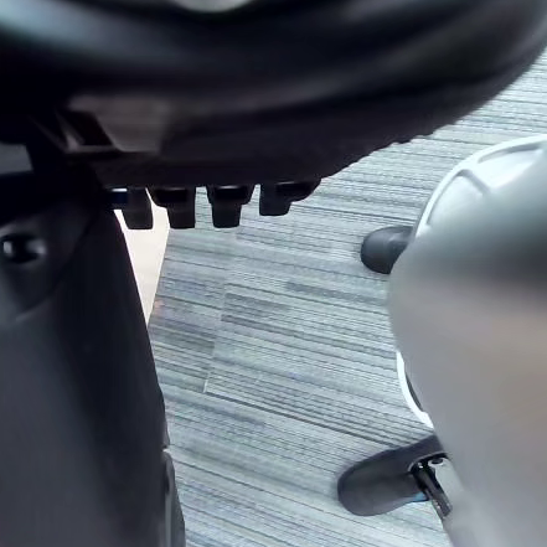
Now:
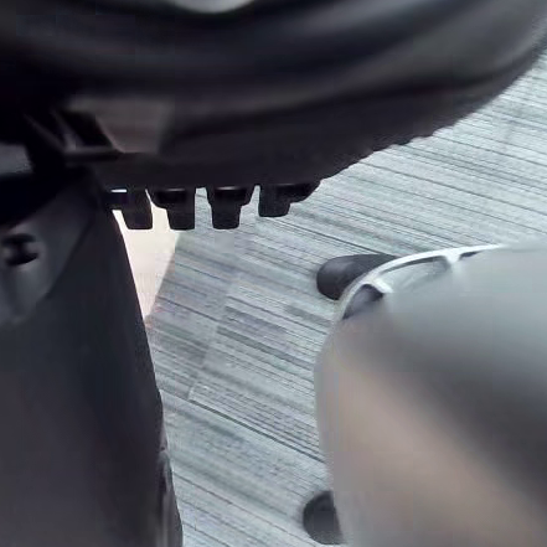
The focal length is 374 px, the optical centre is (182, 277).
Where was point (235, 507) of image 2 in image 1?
[267, 494]
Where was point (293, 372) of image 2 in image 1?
[303, 348]
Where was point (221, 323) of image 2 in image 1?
[225, 310]
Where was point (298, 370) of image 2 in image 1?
[308, 344]
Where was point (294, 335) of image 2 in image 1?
[298, 310]
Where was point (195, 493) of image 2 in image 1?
[224, 485]
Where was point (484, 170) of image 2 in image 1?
hidden
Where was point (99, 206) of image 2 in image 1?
on the gripper
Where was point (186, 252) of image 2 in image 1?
[180, 247]
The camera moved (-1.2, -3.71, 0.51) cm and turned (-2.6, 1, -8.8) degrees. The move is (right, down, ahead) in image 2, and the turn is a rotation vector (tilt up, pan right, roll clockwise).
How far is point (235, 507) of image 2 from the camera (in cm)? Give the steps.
Same point in image 1: (267, 494)
Lens distortion: small
Corrected for the turn = (267, 494) rotated by (2.6, -1, 8.8) degrees = (226, 481)
Shift in y = 481 - 507 = -26 px
Pixels from centre = 481 - 277 = 204 px
Depth = (focal length * move down - pixels from centre * move ahead) / shift = (374 * (-3.71) - 204 * 0.51) / (-26) = (-1387.54 - 104.04) / (-26) = -1491.58 / (-26) = 57.4 cm
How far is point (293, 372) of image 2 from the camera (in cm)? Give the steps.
Same point in image 1: (303, 348)
Lens distortion: small
Corrected for the turn = (303, 348) rotated by (2.6, -1, 8.8) degrees = (284, 347)
Shift in y = 347 - 372 = -25 px
Pixels from centre = 347 - 277 = 70 px
Depth = (focal length * move down - pixels from centre * move ahead) / shift = (374 * (-3.71) - 70 * 0.51) / (-25) = (-1387.54 - 35.7) / (-25) = -1423.24 / (-25) = 56.9 cm
